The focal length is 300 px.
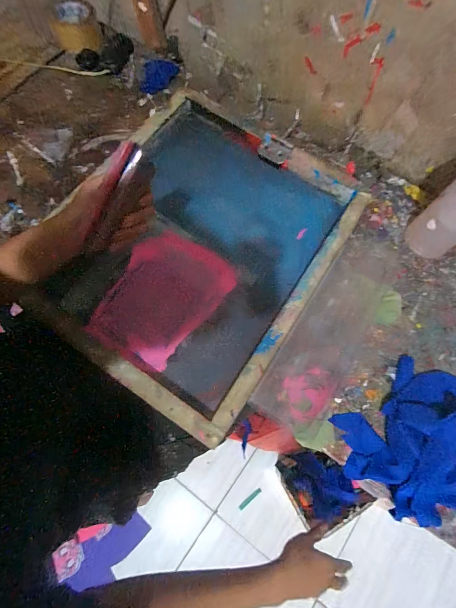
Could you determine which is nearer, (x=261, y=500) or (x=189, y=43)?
(x=189, y=43)

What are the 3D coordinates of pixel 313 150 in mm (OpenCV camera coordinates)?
(169, -295, 622)

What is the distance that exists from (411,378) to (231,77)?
0.756 metres

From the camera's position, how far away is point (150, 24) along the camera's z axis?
2.393ft

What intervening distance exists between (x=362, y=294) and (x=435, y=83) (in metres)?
0.359

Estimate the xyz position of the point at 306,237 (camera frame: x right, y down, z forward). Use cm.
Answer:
(14.6, -11.5, 57.0)

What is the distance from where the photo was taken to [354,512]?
740mm

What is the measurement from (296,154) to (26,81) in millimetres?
630

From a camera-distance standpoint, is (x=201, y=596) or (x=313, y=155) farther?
(x=313, y=155)

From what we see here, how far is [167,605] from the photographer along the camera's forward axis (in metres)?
0.356

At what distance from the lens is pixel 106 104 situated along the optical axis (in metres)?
0.719

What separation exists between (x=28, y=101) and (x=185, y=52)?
1.247ft

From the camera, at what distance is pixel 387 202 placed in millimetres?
629

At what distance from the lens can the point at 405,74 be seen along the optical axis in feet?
1.784

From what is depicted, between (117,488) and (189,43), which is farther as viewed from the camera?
(189,43)

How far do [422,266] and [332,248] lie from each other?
0.184 meters

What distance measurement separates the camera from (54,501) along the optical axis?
416 millimetres

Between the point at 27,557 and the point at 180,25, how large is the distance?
1027mm

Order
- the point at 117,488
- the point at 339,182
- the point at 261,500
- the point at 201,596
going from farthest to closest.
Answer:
the point at 261,500 > the point at 339,182 > the point at 117,488 > the point at 201,596

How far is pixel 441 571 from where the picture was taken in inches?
33.81

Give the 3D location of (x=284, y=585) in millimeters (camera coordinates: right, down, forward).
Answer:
(82, 411, 397)

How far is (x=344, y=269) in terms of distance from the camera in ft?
1.788

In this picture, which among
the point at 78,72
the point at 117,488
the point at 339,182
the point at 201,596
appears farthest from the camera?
the point at 78,72
